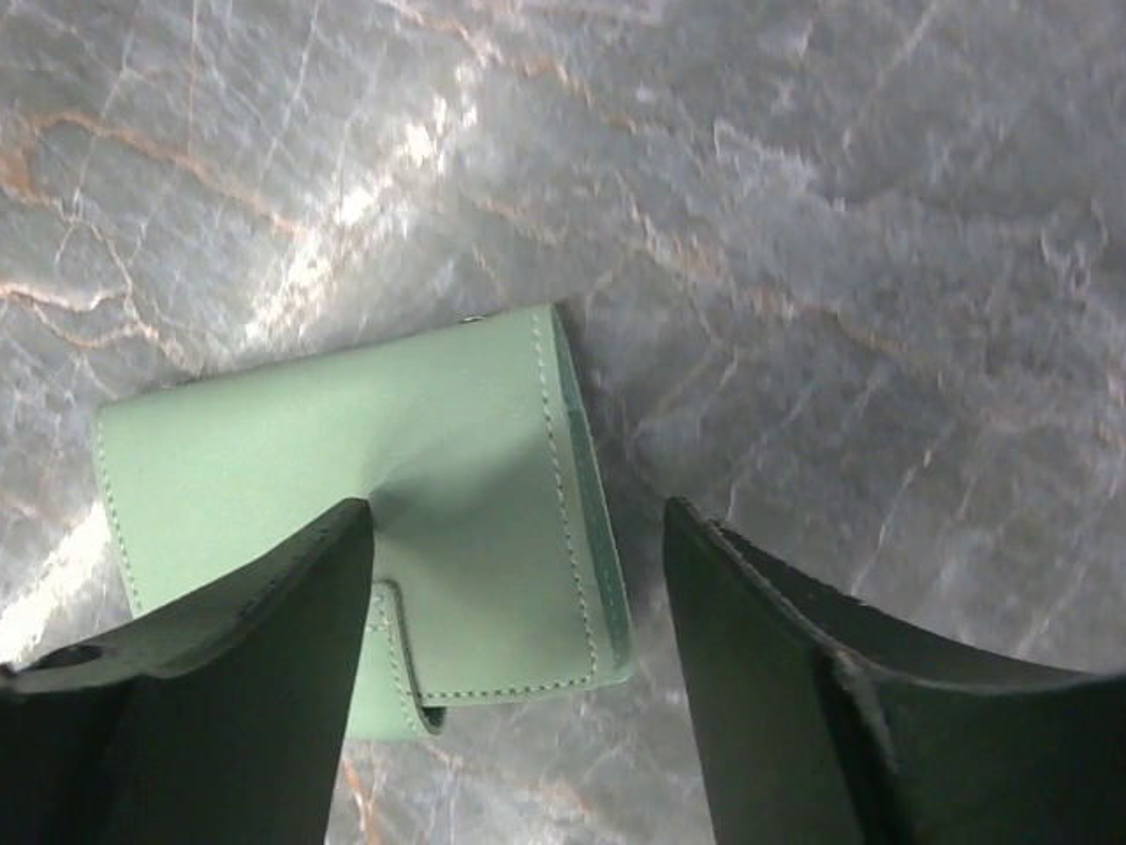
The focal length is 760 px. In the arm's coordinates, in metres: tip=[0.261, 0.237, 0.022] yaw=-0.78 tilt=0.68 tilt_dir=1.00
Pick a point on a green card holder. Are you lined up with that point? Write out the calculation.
Green card holder: at (426, 423)
Going straight down, the gripper lands at: (518, 512)
Error right in the image ≈ -0.018 m
Error up in the image ≈ 0.017 m
Image right, in the arm's axes = (cos(yaw), sin(yaw)) = (cos(-0.78), sin(-0.78)) = (0.711, -0.703)
Image up, in the arm's axes = (-sin(yaw), cos(yaw)) = (0.703, 0.711)
Move = error right × image right + error up × image up = -0.018 × (0.711, -0.703) + 0.017 × (0.703, 0.711) = (-0.001, 0.025) m
New position = tip + move = (0.261, 0.237) + (-0.001, 0.025) = (0.260, 0.262) m
Length of the move = √((-0.001)² + 0.025²) = 0.025 m
Lined up (within 0.02 m)? 0.025 ≥ 0.02, so no
